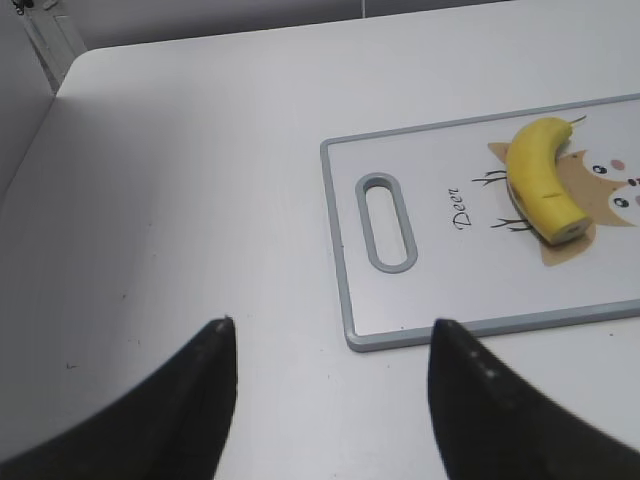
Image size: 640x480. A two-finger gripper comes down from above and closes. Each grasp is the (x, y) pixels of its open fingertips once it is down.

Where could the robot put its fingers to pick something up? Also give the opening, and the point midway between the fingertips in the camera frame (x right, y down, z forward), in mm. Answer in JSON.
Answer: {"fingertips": [[491, 188], [569, 178]], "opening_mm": 67, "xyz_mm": [178, -36, 424]}

